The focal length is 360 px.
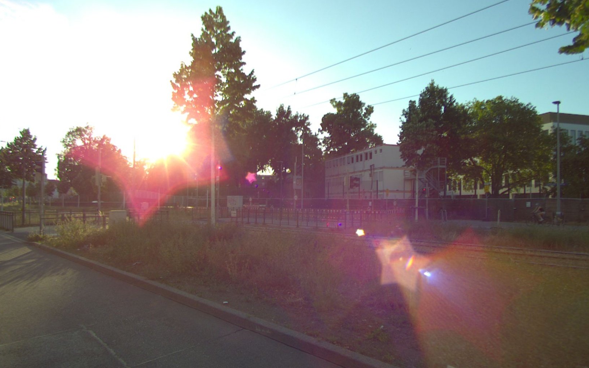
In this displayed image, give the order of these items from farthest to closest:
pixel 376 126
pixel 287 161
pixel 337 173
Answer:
pixel 376 126 → pixel 337 173 → pixel 287 161

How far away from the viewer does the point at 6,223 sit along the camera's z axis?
57.1 ft

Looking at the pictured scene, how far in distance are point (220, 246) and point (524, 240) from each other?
36.9 feet

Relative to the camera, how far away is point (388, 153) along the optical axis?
148ft

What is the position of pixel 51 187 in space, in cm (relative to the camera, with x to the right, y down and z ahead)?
(-5137, 64, 7434)

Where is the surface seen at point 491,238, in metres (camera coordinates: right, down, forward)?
(8.30, 2.24, 15.60)

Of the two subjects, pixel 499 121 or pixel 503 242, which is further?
pixel 499 121

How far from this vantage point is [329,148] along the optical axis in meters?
71.8

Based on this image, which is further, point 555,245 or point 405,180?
point 405,180

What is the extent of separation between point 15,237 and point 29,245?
4.04 meters

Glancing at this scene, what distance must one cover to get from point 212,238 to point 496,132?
58076 millimetres

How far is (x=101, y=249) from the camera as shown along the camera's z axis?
969cm

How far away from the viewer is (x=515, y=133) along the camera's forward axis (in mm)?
56641

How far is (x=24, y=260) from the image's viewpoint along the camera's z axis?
29.1 ft

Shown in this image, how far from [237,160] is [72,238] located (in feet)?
218

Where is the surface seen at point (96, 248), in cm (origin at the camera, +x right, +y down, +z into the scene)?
(-585, 186, 1040)

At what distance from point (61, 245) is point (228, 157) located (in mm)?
66871

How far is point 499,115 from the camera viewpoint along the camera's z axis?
185 feet

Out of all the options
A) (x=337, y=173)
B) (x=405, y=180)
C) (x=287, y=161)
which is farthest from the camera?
(x=337, y=173)

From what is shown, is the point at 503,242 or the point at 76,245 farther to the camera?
the point at 503,242

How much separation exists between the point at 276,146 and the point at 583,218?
113 feet

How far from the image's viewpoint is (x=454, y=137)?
51.9 m

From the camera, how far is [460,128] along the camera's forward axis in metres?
51.3
